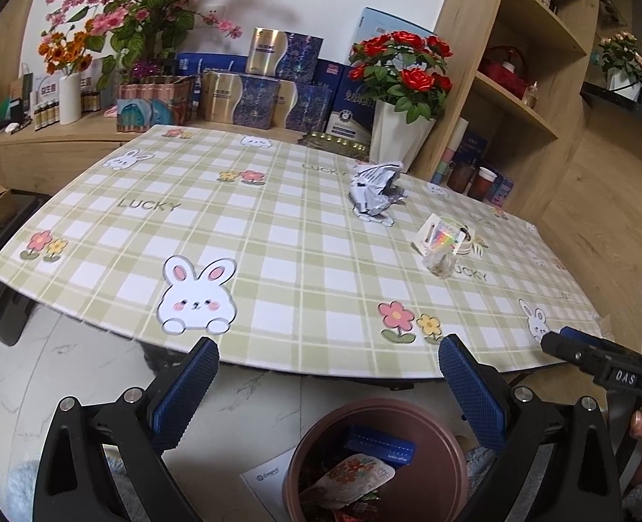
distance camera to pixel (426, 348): 25 centimetres.
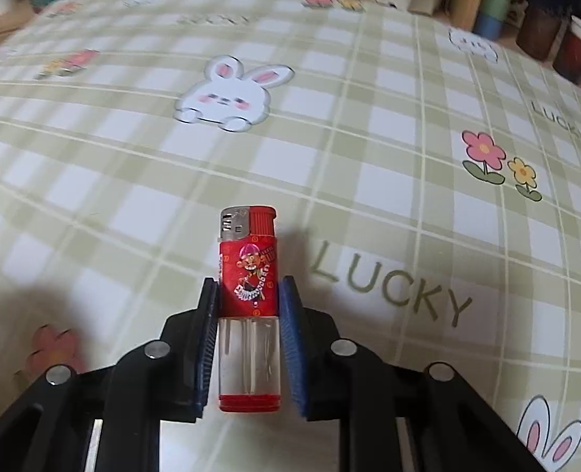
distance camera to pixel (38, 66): 27 centimetres.
